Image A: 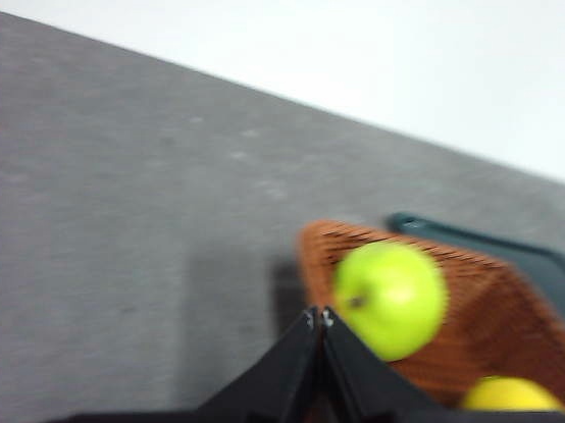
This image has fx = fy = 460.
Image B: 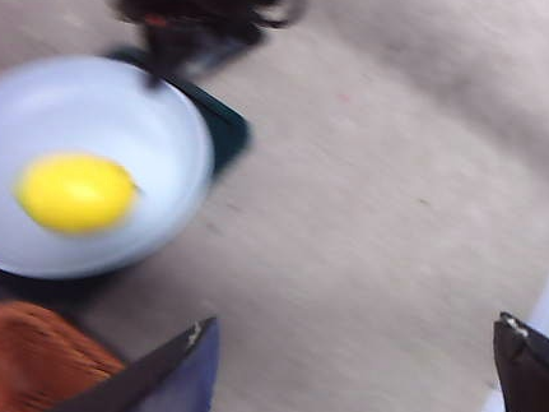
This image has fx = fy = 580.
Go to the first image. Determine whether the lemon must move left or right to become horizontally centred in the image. Left.
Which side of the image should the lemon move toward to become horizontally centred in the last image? Right.
